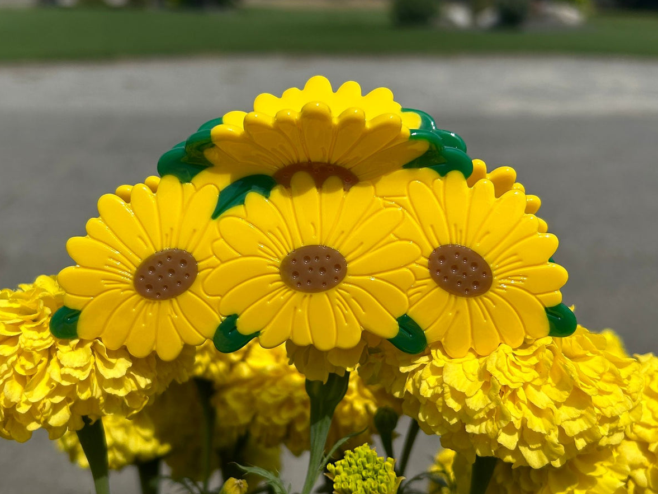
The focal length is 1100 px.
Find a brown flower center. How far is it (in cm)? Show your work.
Position in the image: (315, 173)
Endpoints: (272, 173), (358, 177)
Size in pixels = √((358 − 272)² + (177 − 173)²) = 86 px
True size ≈ 2.3 cm
Distance from the camera = focal length × true size / size in pixels = 1100 × 2.3 / 86 = 29.4 cm
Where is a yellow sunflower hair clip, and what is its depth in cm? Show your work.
Position in the image: (317, 238)
Endpoints: (67, 246), (555, 238)
Size in pixels = √((555 − 67)² + (246 − 238)²) = 488 px
True size ≈ 13.1 cm
Distance from the camera = focal length × true size / size in pixels = 1100 × 13.1 / 488 = 29.5 cm
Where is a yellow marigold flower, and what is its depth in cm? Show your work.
Position in the image: (524, 397)
Endpoints: (398, 397), (638, 395)
Size in pixels = √((638 − 398)² + (397 − 395)²) = 240 px
True size ≈ 6.2 cm
Distance from the camera = focal length × true size / size in pixels = 1100 × 6.2 / 240 = 28.4 cm
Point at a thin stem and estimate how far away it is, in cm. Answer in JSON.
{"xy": [319, 428], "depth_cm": 30.7}
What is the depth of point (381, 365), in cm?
30.7
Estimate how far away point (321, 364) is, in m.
0.302
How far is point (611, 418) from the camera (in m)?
0.285
